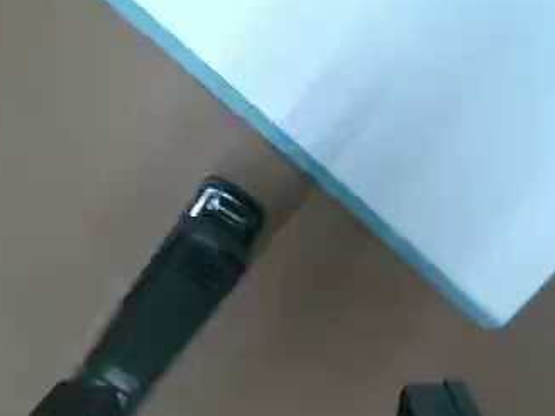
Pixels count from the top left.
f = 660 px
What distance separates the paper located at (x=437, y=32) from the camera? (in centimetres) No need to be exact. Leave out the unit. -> 33
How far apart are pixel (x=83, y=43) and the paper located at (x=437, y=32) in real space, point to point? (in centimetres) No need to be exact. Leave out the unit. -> 18
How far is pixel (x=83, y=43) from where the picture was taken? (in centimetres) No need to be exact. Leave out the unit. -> 33
